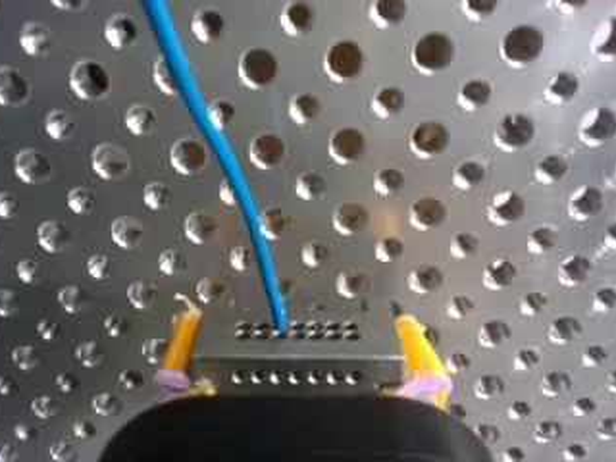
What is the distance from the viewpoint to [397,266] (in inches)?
6.34

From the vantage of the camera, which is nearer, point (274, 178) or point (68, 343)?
point (274, 178)

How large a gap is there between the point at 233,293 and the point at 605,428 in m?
0.129

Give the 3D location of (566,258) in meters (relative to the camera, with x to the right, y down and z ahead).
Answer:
(0.070, 0.008, 0.160)

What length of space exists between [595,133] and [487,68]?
0.034m

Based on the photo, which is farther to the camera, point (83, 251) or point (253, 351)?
point (83, 251)

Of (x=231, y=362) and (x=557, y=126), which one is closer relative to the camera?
(x=231, y=362)

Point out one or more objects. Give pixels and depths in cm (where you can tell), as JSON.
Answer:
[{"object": "blue cable", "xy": [226, 156]}, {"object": "grey multi-hole connector", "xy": [299, 368], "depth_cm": 11.0}]

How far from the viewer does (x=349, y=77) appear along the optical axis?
13.8 centimetres

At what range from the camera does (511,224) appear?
0.155 metres

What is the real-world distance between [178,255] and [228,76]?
53mm

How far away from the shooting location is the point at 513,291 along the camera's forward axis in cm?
16.5

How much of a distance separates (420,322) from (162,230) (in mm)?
78

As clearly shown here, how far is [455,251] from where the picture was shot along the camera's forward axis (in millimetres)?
160

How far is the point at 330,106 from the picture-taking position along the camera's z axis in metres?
0.141

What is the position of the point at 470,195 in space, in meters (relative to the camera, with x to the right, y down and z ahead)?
(0.042, -0.009, 0.151)

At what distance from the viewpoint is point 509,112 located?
142 millimetres

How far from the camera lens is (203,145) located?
0.145m
